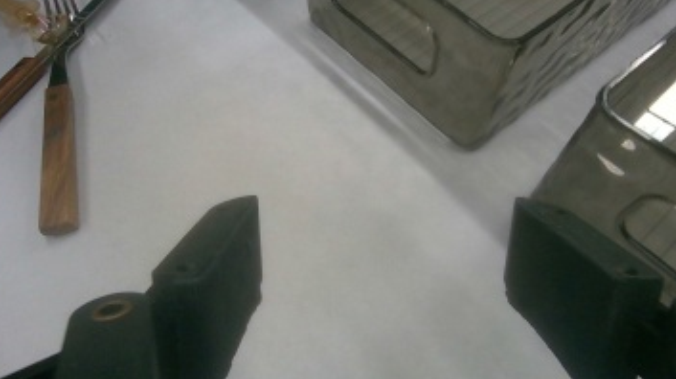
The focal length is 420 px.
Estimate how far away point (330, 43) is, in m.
0.27
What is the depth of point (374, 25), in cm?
23.0
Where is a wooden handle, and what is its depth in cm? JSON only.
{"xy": [60, 184], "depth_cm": 21.6}
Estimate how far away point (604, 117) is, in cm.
14.2
